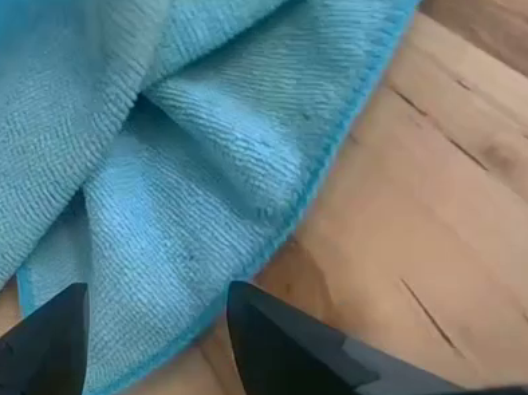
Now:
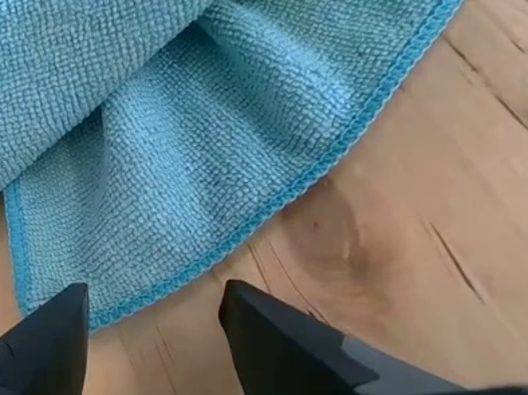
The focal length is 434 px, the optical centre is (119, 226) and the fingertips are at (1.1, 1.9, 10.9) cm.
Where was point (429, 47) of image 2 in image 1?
[368, 99]
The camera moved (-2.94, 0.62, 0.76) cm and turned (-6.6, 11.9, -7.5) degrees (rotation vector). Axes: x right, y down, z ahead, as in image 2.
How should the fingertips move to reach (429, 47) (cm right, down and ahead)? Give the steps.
In image 1: (368, 99)
Lens distortion: small
Corrected for the turn = (368, 99) rotated by (6.6, -11.9, 7.5) degrees = (282, 84)
Shift in x = 282 − 429 = -147 px
Pixels from centre = 282 − 119 = 163 px
Depth = (focal length × move right − pixels from centre × move ahead) / shift = (434 × (-2.94) − 163 × 0.76) / (-147) = (-1275.96 − 123.88) / (-147) = -1399.84 / (-147) = 9.5 cm
Right of the camera = (x − centre x) × depth / focal length = (429 − 119) × 9.5 / 434 = 6.8 cm
Down from the camera = (y − centre y) × depth / focal length = (47 − 226) × 9.5 / 434 = -3.9 cm
Offset = (right, down, depth) − fingertips = (6.8, -3.9, 9.5) − (1.1, 1.9, 10.9) = (5.7, -5.8, -1.4) cm
If I closed now, would that point be between the fingertips? no
